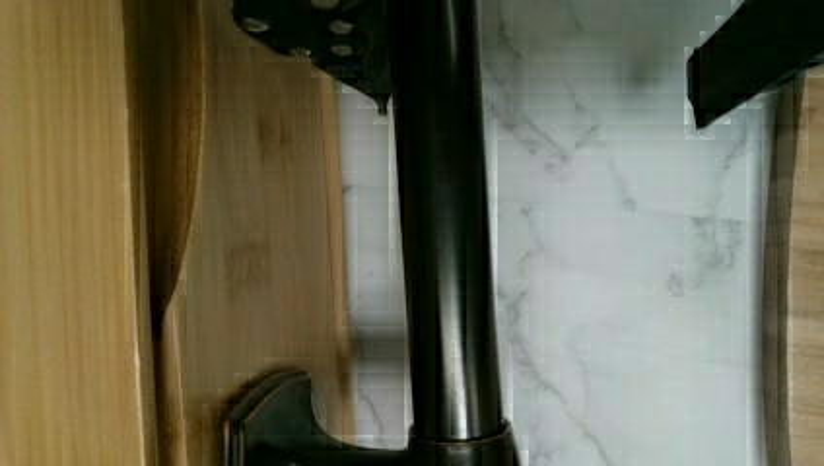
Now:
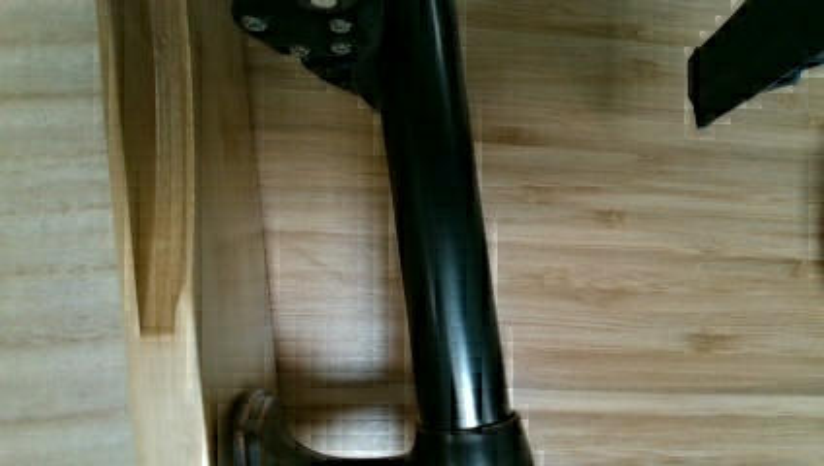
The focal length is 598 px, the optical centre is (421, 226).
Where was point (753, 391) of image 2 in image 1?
out of view
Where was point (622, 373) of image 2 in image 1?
out of view
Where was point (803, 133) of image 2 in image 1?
out of view
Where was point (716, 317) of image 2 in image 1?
out of view
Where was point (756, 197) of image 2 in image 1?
out of view
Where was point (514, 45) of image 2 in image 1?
out of view
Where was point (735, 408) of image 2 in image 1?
out of view
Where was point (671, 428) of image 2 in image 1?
out of view
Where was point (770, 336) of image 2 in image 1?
out of view
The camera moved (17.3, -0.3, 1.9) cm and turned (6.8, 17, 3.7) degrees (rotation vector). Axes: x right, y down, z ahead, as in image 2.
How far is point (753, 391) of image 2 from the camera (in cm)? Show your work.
Same point in image 1: out of view, so can't triangulate
Depth by eye ≈ 22.2 cm
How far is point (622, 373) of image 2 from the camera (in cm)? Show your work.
Same point in image 1: out of view, so can't triangulate
Depth by eye ≈ 21.7 cm
